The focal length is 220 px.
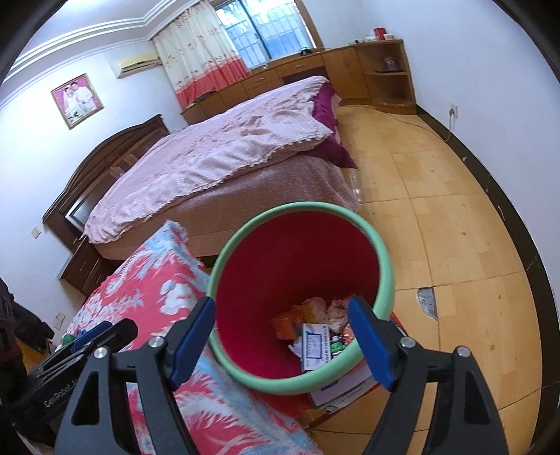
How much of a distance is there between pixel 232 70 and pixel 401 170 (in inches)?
108.63

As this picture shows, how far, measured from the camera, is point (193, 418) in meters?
0.136

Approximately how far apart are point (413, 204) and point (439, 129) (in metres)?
0.938

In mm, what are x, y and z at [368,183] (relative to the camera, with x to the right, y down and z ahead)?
(493, -336, 1103)

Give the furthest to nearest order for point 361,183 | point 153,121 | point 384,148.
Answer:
point 153,121 → point 384,148 → point 361,183

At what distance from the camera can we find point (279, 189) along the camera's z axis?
0.641 m

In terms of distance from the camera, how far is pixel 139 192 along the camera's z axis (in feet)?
3.420

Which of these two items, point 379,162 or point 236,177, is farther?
point 379,162

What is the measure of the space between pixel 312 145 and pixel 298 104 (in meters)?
0.435

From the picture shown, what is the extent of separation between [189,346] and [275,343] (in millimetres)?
325

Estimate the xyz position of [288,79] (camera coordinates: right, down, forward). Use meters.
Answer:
(0.095, -2.104, 2.165)

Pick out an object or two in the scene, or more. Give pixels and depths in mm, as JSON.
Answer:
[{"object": "cardboard box", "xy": [345, 389], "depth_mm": 321}, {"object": "orange box", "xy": [289, 324], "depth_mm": 385}, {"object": "wooden floor", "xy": [455, 217], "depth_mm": 742}, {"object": "white box", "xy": [313, 347], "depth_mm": 343}, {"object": "pink quilt", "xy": [217, 154], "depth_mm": 728}]

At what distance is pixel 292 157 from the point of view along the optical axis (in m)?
0.601

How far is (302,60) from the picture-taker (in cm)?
193.9

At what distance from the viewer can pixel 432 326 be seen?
536mm

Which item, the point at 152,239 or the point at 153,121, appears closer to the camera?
the point at 152,239

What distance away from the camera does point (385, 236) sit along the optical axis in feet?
2.767

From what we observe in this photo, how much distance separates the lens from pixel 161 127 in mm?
2331
